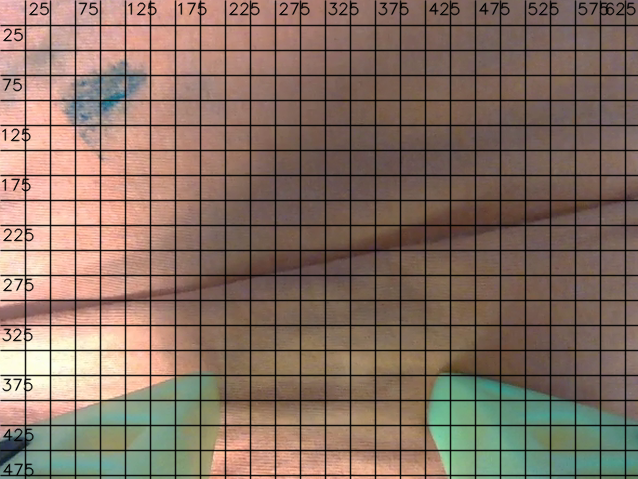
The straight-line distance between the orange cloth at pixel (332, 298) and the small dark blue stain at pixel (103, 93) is 6.5 centimetres.
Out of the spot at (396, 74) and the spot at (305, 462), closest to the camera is the spot at (396, 74).
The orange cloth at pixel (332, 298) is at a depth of 8.6 centimetres.
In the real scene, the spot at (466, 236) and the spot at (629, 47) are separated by 4.0 centimetres, point to point.
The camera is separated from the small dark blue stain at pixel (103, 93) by 8.9 centimetres.
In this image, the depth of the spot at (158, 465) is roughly 6.3 centimetres.
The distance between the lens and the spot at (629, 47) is 6.7 centimetres.
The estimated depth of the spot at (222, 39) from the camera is 8.1 centimetres.
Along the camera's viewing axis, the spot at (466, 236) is 8.1 centimetres out.
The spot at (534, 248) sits 7.8 centimetres from the camera.
